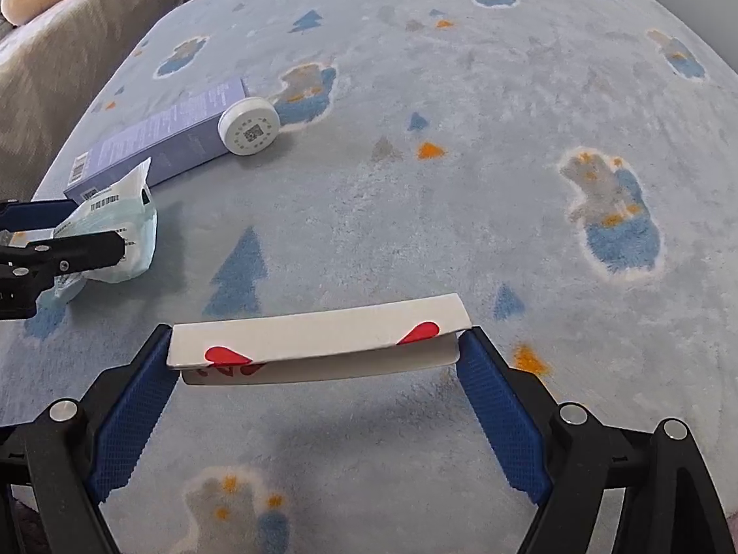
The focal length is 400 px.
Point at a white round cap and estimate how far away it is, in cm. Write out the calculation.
Pixel: (247, 127)
Edges: (223, 141), (275, 111)
Size in the image = √((275 - 223)² + (141 - 111)²) = 60 px
Actual size ≈ 3.8 cm
Distance = focal length × actual size / size in the image = 400 × 3.8 / 60 = 25.3 cm
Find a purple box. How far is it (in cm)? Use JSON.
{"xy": [179, 138], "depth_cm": 24.8}
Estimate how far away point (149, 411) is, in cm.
8.3
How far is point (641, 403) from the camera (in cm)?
11.1
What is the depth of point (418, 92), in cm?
26.1
